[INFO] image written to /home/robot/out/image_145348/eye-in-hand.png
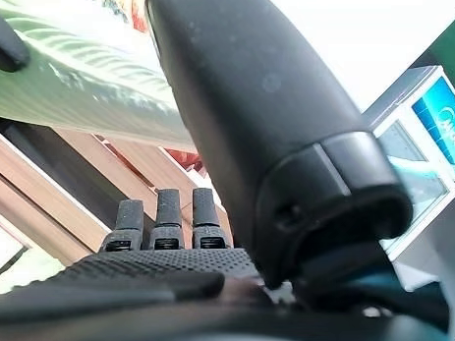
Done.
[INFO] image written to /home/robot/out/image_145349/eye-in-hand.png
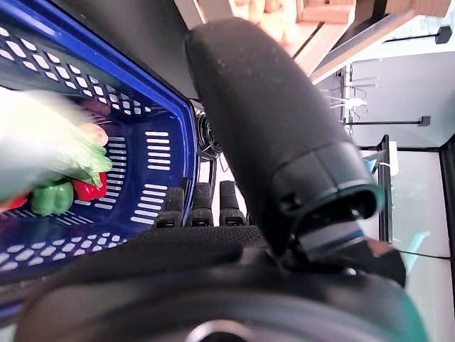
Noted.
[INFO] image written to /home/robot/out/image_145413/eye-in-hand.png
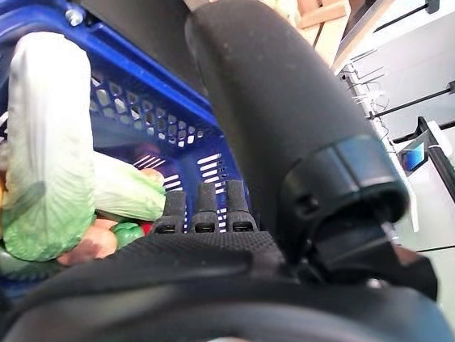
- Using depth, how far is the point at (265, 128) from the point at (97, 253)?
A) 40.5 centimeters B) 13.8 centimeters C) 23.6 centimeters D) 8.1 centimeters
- A) 40.5 centimeters
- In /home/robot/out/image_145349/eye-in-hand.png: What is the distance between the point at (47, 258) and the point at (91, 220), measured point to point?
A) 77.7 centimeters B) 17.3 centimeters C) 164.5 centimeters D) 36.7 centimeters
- B) 17.3 centimeters
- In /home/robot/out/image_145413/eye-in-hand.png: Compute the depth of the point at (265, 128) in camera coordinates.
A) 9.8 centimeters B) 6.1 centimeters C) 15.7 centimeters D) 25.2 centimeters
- B) 6.1 centimeters
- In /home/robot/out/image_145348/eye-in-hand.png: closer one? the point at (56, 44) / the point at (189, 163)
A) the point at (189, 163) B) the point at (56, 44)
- B) the point at (56, 44)
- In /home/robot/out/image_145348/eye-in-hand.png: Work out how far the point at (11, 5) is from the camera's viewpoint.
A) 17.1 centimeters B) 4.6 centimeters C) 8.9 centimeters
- A) 17.1 centimeters
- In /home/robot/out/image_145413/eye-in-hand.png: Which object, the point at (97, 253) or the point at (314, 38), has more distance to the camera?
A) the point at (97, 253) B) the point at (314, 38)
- B) the point at (314, 38)
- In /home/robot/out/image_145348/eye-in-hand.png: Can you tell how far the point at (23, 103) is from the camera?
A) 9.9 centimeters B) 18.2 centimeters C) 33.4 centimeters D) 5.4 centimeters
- B) 18.2 centimeters
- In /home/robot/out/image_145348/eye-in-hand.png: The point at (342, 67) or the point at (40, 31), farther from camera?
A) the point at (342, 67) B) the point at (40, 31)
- A) the point at (342, 67)
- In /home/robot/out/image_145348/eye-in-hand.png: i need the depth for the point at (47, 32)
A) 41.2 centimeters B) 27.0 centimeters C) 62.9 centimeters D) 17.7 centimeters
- D) 17.7 centimeters
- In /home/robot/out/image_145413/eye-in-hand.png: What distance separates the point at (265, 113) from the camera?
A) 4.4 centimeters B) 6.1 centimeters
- B) 6.1 centimeters
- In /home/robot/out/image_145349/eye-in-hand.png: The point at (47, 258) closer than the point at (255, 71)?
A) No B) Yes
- A) No
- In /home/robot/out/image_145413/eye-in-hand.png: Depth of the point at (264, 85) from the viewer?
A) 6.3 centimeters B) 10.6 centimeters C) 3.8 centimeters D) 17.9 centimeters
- A) 6.3 centimeters
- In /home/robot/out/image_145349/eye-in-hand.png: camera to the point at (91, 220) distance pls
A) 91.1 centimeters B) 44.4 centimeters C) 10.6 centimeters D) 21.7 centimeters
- B) 44.4 centimeters
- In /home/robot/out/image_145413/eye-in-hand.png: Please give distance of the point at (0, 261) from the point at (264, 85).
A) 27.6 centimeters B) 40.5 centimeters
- B) 40.5 centimeters
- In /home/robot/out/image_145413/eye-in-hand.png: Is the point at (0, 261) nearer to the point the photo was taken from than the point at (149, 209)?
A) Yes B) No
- A) Yes
